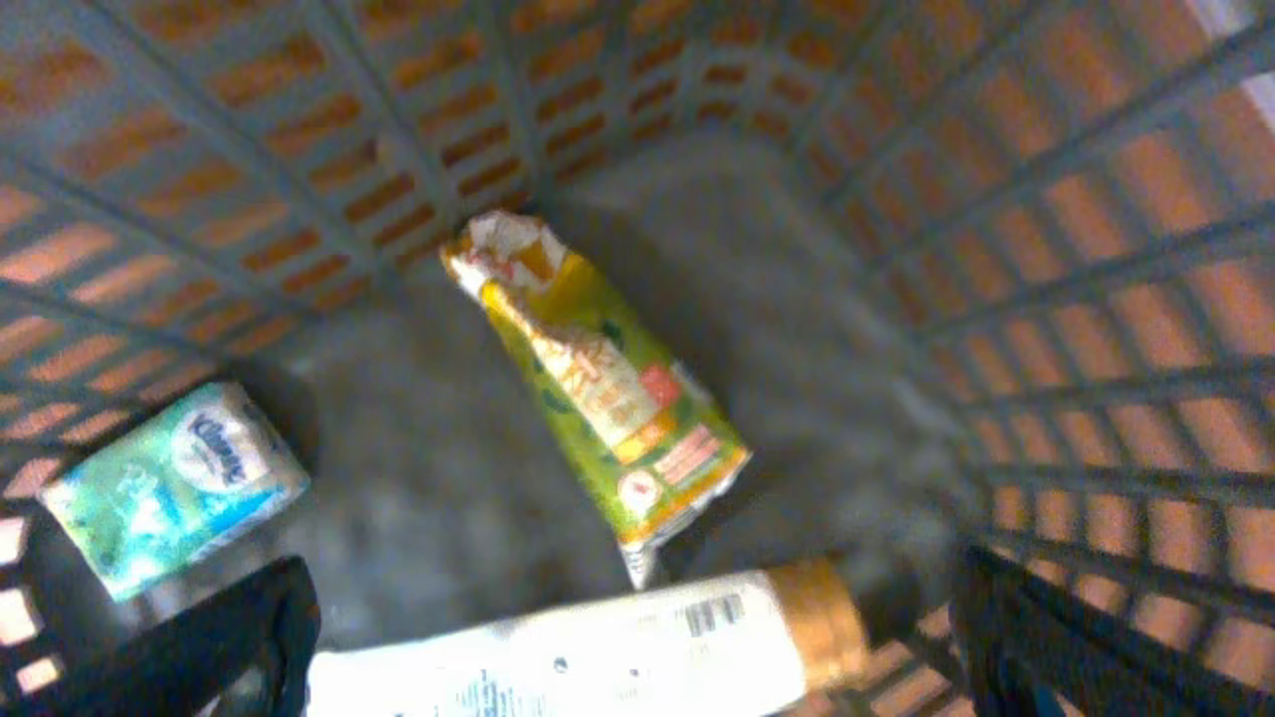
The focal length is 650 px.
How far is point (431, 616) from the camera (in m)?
0.274
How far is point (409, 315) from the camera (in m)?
0.286
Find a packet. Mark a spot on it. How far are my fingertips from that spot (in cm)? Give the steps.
Where the fingertips would meet: pixel (633, 589), depth ≈ 9.5 cm
Packet: pixel (144, 528), depth ≈ 23.9 cm
Forward = object depth − fingertip depth = 23.9 − 9.5 = 14.4 cm
Right of the fingertips ≈ -18.4 cm
Down from the fingertips ≈ 2.9 cm
Straight-line distance = √(forward² + right² + down²) = √(14.4² + (-18.4)² + 2.9²) = 23.5 cm
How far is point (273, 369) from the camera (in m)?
0.278
